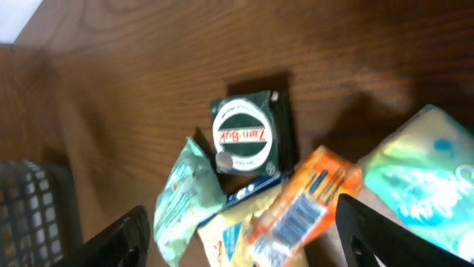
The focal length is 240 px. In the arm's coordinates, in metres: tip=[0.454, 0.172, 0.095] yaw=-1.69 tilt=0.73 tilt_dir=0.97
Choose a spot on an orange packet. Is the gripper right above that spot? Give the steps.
Orange packet: at (298, 217)
Going straight down, the gripper lands at: (288, 188)
Offset right in the picture ≈ 0.007 m
Offset up in the picture ≈ -0.014 m
Picture right, in the arm's axes = (cos(yaw), sin(yaw)) = (cos(-1.69), sin(-1.69)) = (-0.119, -0.993)
Picture up, in the arm's axes = (-sin(yaw), cos(yaw)) = (0.993, -0.119)
Move = offset right × picture right + offset up × picture up = 0.007 × (-0.119, -0.993) + (-0.014) × (0.993, -0.119) = (-0.015, -0.005) m
New position = tip + move = (0.454, 0.172) + (-0.015, -0.005) = (0.439, 0.167) m
Length of the move = √((-0.015)² + (-0.005)²) = 0.016 m
Lined up (within 0.02 m)? 0.016 < 0.02, so yes
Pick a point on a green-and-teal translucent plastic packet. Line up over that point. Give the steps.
Green-and-teal translucent plastic packet: at (191, 199)
Going straight down, the gripper lands at: (288, 188)
Offset right in the picture ≈ -0.104 m
Offset up in the picture ≈ -0.040 m
Picture right, in the arm's axes = (cos(yaw), sin(yaw)) = (cos(-1.69), sin(-1.69)) = (-0.119, -0.993)
Picture up, in the arm's axes = (-sin(yaw), cos(yaw)) = (0.993, -0.119)
Move = offset right × picture right + offset up × picture up = -0.104 × (-0.119, -0.993) + (-0.040) × (0.993, -0.119) = (-0.027, 0.108) m
New position = tip + move = (0.454, 0.172) + (-0.027, 0.108) = (0.427, 0.280) m
Length of the move = √((-0.027)² + 0.108²) = 0.111 m
Already lined up (within 0.02 m)? 0.111 ≥ 0.02, so no
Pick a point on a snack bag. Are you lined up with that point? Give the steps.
Snack bag: at (221, 231)
Going straight down, the gripper lands at: (288, 188)
Offset right in the picture ≈ -0.072 m
Offset up in the picture ≈ -0.061 m
Picture right, in the arm's axes = (cos(yaw), sin(yaw)) = (cos(-1.69), sin(-1.69)) = (-0.119, -0.993)
Picture up, in the arm's axes = (-sin(yaw), cos(yaw)) = (0.993, -0.119)
Move = offset right × picture right + offset up × picture up = -0.072 × (-0.119, -0.993) + (-0.061) × (0.993, -0.119) = (-0.052, 0.079) m
New position = tip + move = (0.454, 0.172) + (-0.052, 0.079) = (0.402, 0.251) m
Length of the move = √((-0.052)² + 0.079²) = 0.095 m
Lined up (within 0.02 m)? 0.095 ≥ 0.02, so no
